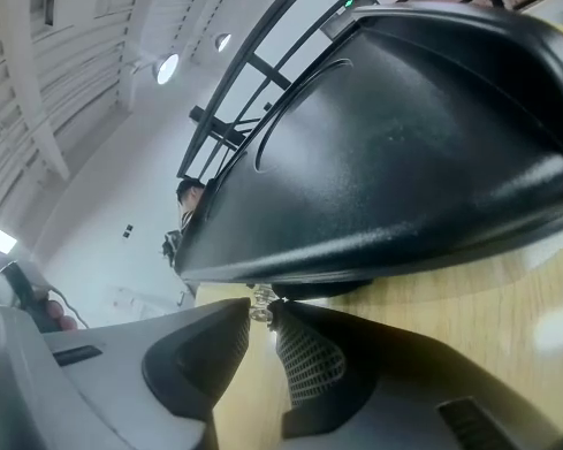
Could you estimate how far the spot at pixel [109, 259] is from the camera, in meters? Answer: Roughly 2.583m from the viewpoint.
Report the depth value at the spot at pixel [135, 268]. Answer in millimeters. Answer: Close to 2915mm.
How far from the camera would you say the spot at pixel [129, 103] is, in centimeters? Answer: 302.2cm from the camera.
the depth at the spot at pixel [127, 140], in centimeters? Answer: Somewhere near 317.5cm.
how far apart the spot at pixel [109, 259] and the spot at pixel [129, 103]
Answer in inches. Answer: Best guess: 161.9in.
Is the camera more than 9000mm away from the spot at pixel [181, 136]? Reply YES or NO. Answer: NO
